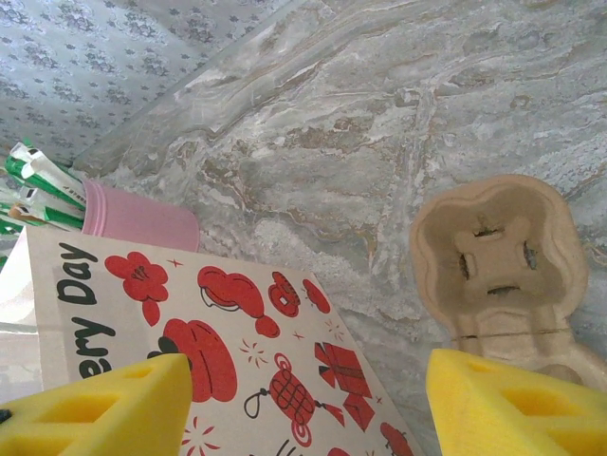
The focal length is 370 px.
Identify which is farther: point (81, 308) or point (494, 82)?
point (494, 82)

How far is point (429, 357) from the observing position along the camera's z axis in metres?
0.316

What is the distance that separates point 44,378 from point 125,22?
0.571 meters

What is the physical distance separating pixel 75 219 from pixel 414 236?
34.6cm

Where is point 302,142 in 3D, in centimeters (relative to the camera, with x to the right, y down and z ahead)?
(-0.3, -10.5, 45.1)

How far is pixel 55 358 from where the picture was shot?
15.7 cm

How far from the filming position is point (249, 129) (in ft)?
1.676

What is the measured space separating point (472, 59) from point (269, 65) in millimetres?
276

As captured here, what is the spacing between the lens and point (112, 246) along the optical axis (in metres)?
0.228

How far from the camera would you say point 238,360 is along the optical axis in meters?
0.233

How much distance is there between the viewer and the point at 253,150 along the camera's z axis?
0.498 m

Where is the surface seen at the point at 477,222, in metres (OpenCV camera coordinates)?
(0.134, -0.004, 0.285)

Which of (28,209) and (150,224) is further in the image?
(150,224)

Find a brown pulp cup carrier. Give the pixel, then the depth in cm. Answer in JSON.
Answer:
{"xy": [498, 256], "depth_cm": 28.5}

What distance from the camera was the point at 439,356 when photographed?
8.6 cm

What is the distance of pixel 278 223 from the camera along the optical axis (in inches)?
17.55

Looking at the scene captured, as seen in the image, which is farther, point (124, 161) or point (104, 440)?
point (124, 161)

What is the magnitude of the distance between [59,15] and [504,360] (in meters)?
0.690
